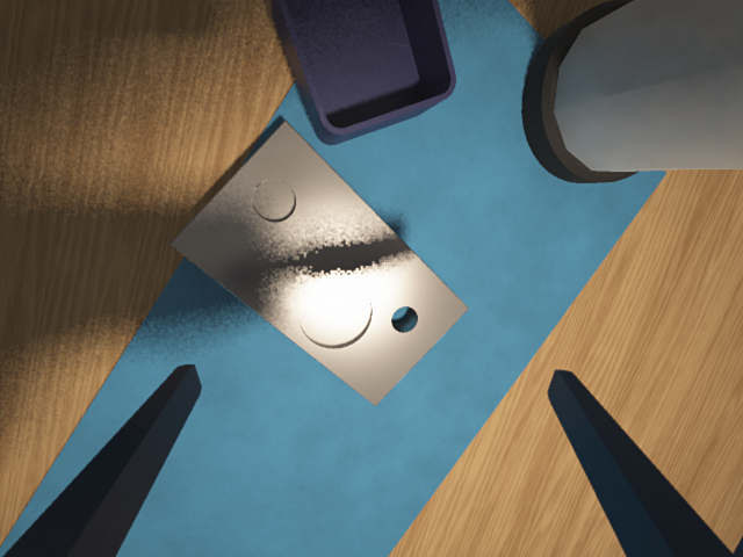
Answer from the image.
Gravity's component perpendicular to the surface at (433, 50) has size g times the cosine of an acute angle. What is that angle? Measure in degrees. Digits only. 90
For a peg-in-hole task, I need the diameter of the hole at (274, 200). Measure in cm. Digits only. 2.0
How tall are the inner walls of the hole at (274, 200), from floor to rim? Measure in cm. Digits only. 0.4
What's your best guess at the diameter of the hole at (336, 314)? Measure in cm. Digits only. 3.9
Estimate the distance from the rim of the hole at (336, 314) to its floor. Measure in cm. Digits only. 0.4
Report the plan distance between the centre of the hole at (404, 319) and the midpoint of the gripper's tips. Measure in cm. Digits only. 4.2
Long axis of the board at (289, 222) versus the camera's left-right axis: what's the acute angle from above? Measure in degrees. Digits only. 45
